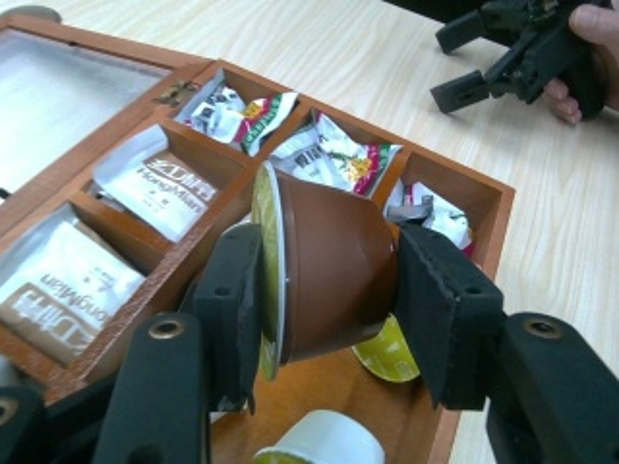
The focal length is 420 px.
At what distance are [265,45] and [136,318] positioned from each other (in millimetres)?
292

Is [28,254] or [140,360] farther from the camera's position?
[28,254]

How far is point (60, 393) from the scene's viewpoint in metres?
0.14

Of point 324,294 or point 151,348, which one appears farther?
point 324,294

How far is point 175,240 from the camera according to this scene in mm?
189

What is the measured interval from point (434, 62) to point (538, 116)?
0.10 meters

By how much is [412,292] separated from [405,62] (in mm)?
350

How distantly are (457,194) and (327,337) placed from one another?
0.18 metres

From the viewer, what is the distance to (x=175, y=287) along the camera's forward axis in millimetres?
178

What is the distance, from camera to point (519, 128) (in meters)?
0.35

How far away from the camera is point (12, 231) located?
6.74 inches

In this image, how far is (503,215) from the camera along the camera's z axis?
22.0cm

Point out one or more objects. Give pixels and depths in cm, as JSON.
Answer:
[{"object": "wooden box", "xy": [471, 207], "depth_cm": 24.4}, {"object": "brown coffee capsule", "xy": [329, 265], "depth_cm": 9.0}]

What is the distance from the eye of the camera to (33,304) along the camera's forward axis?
0.541 ft

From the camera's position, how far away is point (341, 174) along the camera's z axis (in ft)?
0.76

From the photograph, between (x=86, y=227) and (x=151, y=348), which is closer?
(x=151, y=348)

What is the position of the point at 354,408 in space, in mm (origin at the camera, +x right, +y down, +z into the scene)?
(21, 84, 199)

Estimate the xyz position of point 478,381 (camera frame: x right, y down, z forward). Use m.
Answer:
(0.031, 0.027, 0.078)
